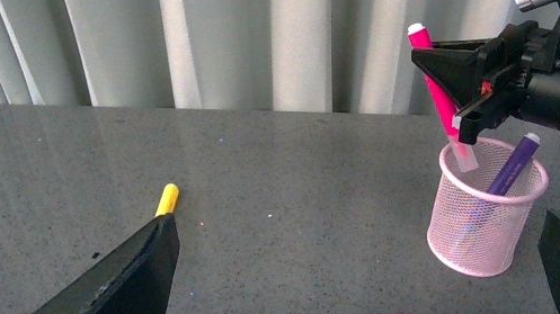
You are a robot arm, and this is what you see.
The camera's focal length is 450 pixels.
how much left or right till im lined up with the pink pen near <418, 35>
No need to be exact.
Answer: 3 inches to the right
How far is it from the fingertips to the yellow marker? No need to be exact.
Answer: about 16 inches
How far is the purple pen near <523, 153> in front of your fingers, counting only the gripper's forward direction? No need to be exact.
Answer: about 10 inches
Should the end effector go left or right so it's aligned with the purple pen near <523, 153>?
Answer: right
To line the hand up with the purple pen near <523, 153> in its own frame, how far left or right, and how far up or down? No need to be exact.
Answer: 7 inches to the right, then 5 inches down
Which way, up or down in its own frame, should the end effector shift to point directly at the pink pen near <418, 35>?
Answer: down
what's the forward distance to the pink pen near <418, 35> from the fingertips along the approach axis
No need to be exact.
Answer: about 9 inches
